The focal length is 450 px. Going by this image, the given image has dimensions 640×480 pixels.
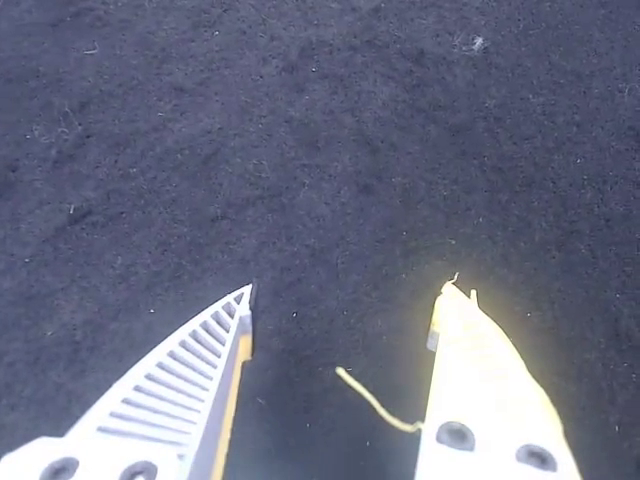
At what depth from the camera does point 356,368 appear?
0.16 m

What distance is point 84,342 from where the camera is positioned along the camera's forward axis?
14.5cm

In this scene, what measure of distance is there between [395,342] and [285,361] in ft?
0.13

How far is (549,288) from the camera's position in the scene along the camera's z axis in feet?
0.61

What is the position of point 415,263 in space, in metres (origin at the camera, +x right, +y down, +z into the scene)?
(0.042, 0.011, 0.178)

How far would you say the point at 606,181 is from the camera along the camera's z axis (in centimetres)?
21.4

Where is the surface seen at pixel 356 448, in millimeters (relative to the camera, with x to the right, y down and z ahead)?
(16, 70, 150)

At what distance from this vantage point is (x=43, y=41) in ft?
0.59

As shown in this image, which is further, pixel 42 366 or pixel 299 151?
pixel 299 151

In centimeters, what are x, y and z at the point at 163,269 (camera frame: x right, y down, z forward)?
(-5.0, 1.2, 15.8)

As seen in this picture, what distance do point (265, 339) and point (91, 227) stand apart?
0.07m

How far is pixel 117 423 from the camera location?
8.2cm

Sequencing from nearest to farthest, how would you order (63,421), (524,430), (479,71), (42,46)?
1. (524,430)
2. (63,421)
3. (42,46)
4. (479,71)

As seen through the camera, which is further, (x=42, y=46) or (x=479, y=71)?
(x=479, y=71)

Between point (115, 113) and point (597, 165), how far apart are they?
21.6 cm

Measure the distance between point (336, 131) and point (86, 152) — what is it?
0.10m

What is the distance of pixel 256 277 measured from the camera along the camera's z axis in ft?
0.54

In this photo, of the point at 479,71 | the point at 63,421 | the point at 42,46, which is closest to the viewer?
the point at 63,421

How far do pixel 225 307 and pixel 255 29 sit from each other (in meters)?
0.14

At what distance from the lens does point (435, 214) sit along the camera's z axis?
188 millimetres

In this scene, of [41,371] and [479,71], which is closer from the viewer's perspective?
[41,371]

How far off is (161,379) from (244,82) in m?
0.14

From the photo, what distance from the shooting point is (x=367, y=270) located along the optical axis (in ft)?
0.57
